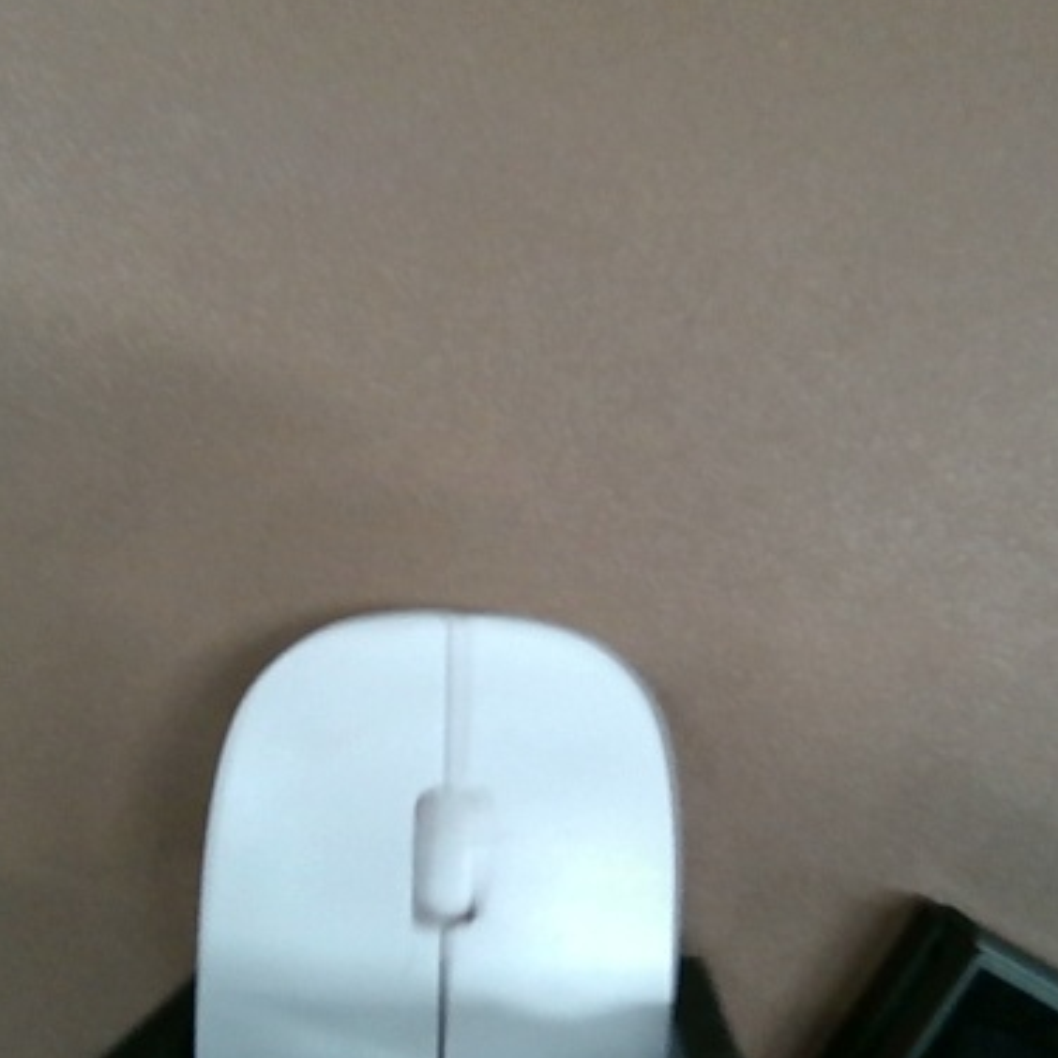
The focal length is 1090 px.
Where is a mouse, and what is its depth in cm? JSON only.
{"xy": [440, 865], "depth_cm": 11.3}
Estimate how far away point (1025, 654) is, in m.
0.15
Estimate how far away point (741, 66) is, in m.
0.13
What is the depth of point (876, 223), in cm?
13.7
